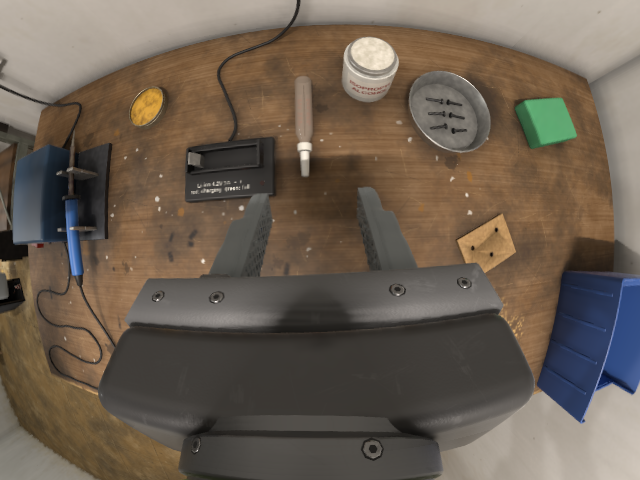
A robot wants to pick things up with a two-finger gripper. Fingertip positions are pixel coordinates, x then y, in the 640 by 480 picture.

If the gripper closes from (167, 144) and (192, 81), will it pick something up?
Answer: No

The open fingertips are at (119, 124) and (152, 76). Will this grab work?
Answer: No

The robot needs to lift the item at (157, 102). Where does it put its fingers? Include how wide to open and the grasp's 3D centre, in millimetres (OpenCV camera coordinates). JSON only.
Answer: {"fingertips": [[133, 134], [168, 84]], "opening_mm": 78, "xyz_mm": [-218, -168, 276]}

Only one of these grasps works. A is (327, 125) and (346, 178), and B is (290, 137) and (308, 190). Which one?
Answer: B

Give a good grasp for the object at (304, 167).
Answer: [[288, 162], [322, 161]]

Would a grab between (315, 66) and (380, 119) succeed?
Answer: No

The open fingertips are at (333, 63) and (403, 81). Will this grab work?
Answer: Yes

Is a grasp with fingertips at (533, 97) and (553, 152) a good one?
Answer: Yes

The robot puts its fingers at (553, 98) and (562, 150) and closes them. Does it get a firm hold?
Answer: Yes

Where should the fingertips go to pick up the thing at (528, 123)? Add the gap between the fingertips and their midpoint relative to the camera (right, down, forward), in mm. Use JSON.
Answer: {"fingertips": [[532, 96], [553, 152]], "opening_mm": 82, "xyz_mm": [300, -156, 257]}

